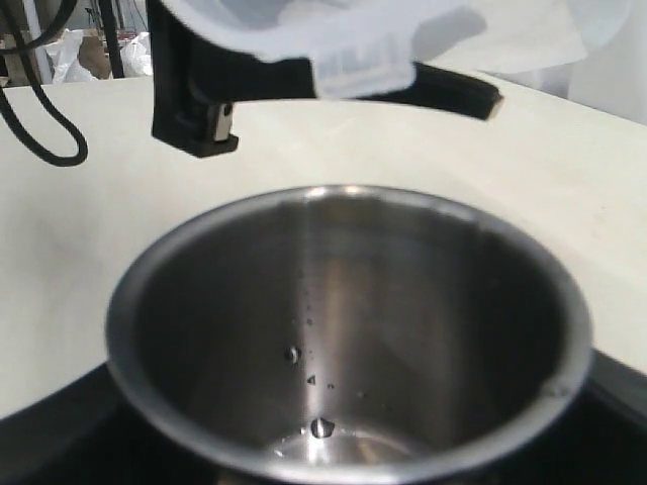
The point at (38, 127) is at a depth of 38.9 cm.
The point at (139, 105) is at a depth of 44.1 cm.
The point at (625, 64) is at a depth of 40.6 cm.
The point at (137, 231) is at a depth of 25.2 cm.
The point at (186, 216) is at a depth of 26.6 cm.
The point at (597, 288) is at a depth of 21.3 cm.
